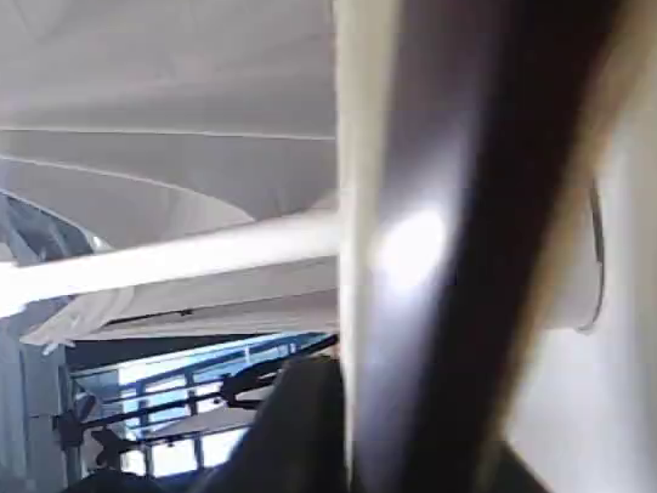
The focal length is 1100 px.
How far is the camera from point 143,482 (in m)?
4.215

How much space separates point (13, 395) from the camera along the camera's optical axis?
616.3 cm

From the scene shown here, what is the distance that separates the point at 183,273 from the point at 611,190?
0.242m

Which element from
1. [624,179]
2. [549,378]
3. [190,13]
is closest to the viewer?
[624,179]

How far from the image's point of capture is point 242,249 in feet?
2.021

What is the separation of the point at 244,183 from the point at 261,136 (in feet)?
0.816

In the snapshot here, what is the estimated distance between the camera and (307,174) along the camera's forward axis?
258.0 centimetres

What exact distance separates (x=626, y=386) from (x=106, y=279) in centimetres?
28.3

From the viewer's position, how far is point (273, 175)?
2.569 meters

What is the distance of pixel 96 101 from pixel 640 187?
1.752 metres

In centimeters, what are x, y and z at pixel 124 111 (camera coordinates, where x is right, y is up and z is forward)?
(-40.1, 26.7, 216.8)

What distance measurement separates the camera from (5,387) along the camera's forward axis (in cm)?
609.3

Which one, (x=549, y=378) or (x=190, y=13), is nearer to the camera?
(x=549, y=378)

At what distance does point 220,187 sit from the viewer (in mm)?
2585

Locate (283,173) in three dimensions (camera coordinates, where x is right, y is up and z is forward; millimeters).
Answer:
(-105, 171, 2562)

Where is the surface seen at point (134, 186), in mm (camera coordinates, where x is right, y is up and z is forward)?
(-440, 137, 2511)

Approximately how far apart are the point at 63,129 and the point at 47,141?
0.236 ft

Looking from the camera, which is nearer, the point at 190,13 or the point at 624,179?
the point at 624,179

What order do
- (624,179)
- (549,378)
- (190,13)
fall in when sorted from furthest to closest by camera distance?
1. (190,13)
2. (549,378)
3. (624,179)

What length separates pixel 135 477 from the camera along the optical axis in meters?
4.237

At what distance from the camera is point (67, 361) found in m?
6.452

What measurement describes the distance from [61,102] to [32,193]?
1.423ft
